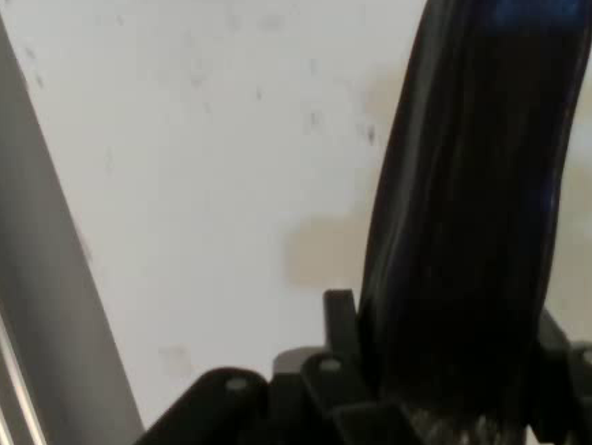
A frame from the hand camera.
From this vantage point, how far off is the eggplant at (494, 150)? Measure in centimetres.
15.0

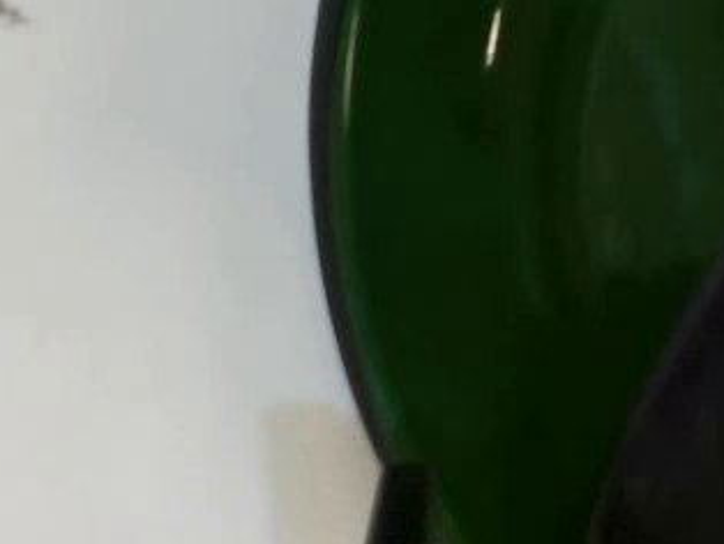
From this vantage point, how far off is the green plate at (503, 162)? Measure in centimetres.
22.8

